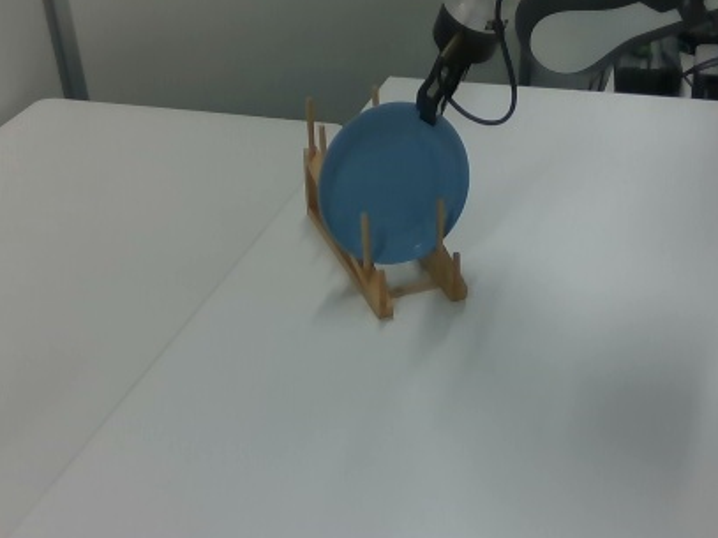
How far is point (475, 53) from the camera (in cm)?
115.5
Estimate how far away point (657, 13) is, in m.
0.943
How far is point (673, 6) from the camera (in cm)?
93.4
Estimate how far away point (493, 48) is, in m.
1.159
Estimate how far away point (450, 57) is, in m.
1.166
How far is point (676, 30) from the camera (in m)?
0.955
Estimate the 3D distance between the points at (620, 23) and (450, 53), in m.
0.242
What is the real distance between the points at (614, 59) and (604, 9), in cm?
5.6
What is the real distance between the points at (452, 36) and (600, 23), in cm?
21.9
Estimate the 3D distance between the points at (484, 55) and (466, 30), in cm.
4.1
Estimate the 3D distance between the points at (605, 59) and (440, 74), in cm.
23.8
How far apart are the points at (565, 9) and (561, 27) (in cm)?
1.5
